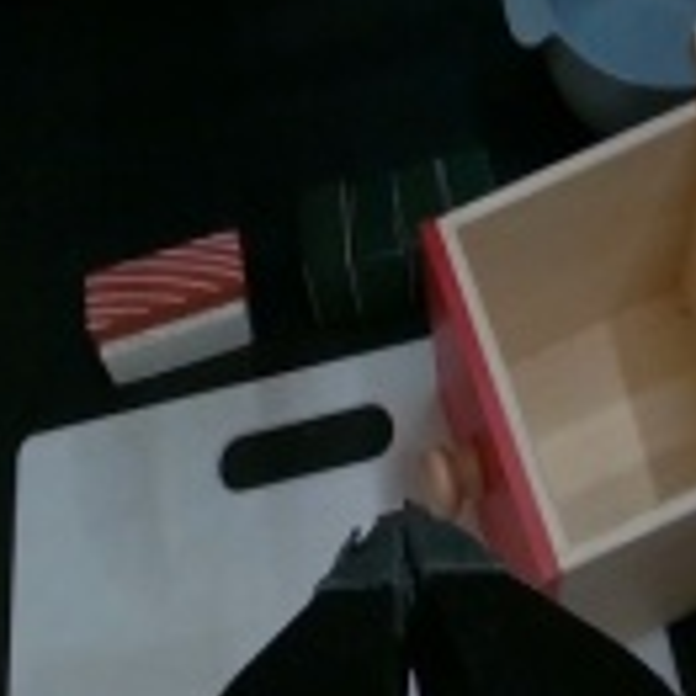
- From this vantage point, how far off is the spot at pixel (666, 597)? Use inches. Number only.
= 11.8
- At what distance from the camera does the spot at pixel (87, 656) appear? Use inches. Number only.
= 13.7
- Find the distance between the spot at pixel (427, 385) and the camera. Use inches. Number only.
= 15.5
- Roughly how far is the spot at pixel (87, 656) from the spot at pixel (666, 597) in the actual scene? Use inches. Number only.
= 9.3
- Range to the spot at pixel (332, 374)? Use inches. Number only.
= 15.8
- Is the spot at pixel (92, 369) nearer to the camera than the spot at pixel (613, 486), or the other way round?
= spot at pixel (613, 486)
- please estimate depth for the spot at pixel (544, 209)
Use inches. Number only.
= 12.7
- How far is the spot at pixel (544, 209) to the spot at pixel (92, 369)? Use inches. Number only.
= 9.0
